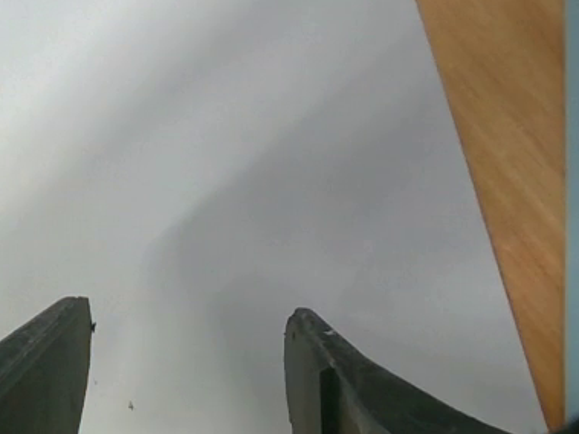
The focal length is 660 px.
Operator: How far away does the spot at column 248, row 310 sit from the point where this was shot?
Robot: Around 17.0 cm.
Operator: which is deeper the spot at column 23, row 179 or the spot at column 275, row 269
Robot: It's the spot at column 23, row 179.
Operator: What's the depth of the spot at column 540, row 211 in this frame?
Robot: About 14.5 cm from the camera.
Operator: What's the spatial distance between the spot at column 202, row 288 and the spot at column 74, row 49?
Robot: roughly 8.9 cm
